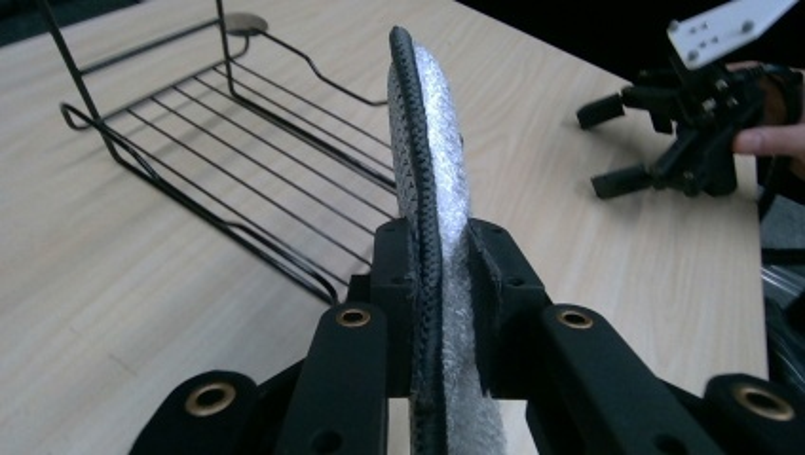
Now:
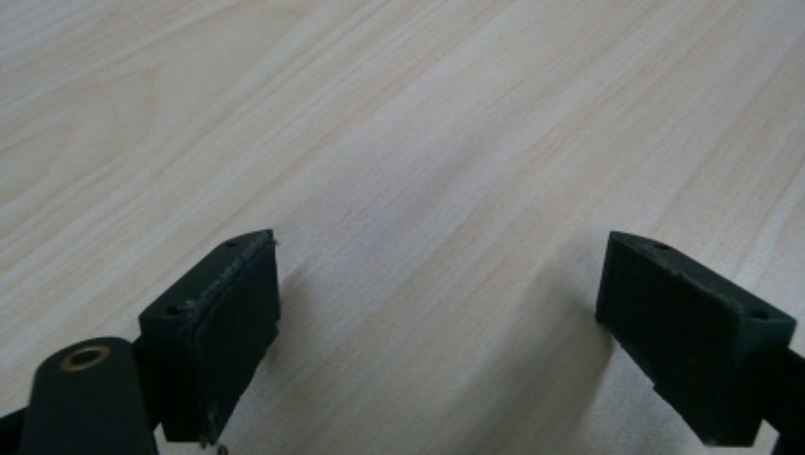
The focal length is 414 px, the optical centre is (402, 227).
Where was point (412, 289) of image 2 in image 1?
out of view
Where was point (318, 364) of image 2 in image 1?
out of view
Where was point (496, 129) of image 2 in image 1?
out of view
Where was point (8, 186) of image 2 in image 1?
out of view
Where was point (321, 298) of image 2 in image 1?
out of view
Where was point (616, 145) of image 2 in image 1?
out of view
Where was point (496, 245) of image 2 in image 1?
out of view
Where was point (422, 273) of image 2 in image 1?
out of view
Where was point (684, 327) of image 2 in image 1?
on the gripper
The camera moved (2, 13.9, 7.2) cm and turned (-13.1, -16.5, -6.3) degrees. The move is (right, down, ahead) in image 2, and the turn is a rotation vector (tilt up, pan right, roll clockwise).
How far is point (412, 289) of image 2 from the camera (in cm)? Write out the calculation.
Match in image 1: out of view, so can't triangulate
Depth by eye ≈ 10.9 cm
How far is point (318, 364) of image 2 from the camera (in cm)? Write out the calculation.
Match in image 1: out of view, so can't triangulate
Depth by eye ≈ 10.2 cm
